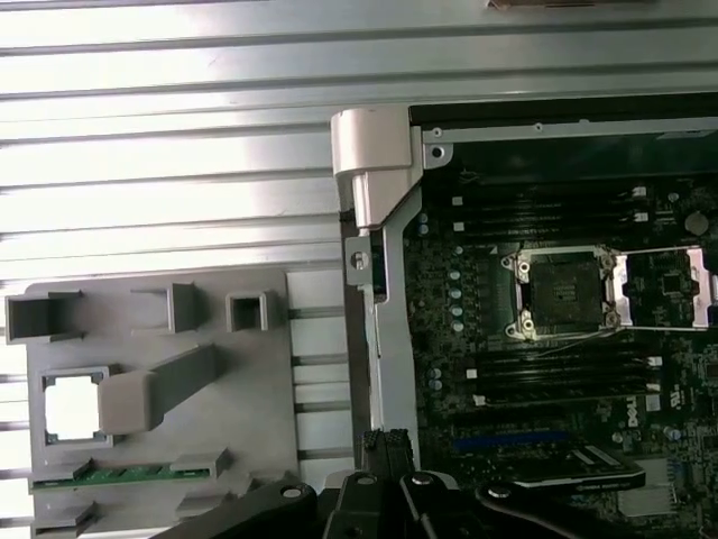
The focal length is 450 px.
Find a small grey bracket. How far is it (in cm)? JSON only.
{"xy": [357, 247], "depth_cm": 22.5}
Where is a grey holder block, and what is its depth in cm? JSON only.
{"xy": [38, 317], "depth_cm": 35.5}
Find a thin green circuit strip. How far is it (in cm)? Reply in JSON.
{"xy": [136, 474], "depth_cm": 34.7}
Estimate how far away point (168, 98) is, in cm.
38.1
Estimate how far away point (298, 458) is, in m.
0.374
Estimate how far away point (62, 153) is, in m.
0.378
